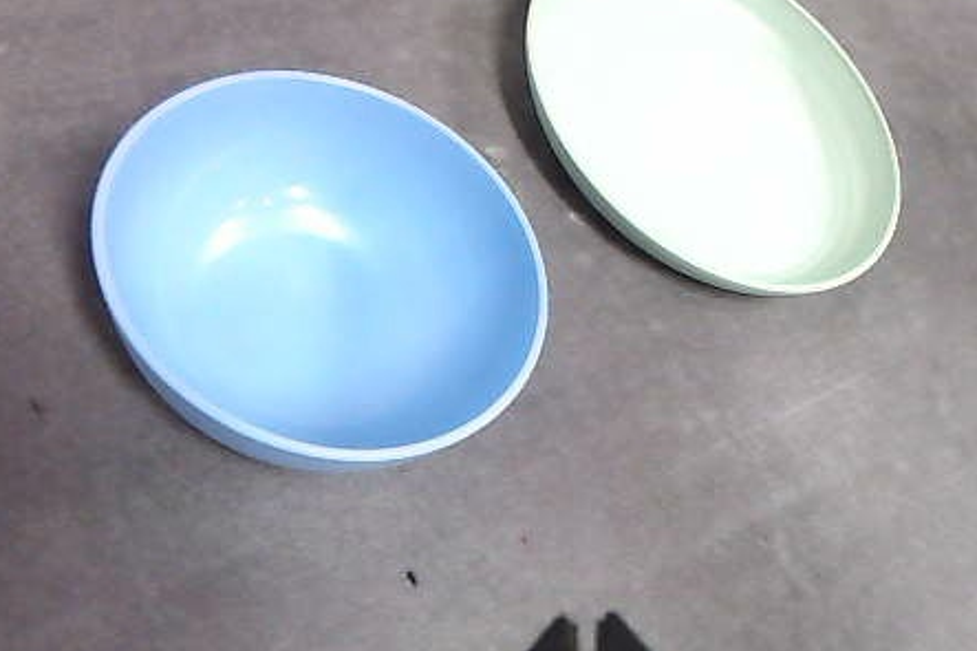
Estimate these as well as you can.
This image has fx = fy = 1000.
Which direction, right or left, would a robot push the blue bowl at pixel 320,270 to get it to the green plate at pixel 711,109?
Right
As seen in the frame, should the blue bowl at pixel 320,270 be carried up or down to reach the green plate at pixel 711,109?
Up
